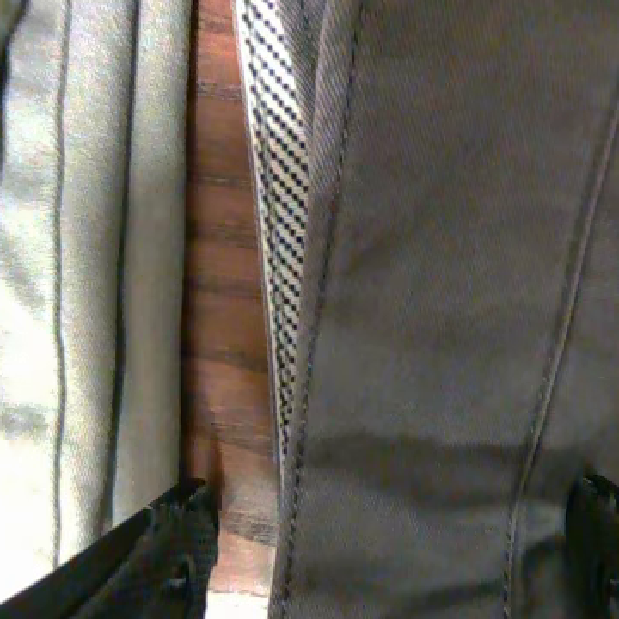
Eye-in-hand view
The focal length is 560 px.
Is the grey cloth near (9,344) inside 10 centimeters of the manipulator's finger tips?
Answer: yes
